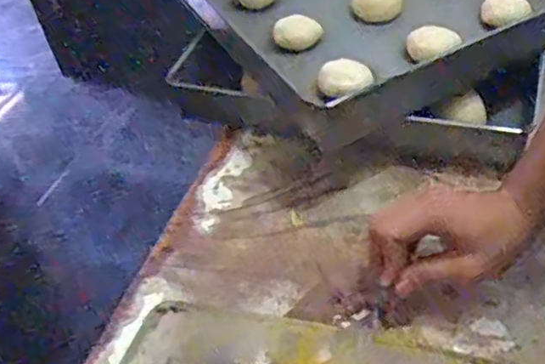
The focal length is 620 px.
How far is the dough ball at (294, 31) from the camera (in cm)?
75.7
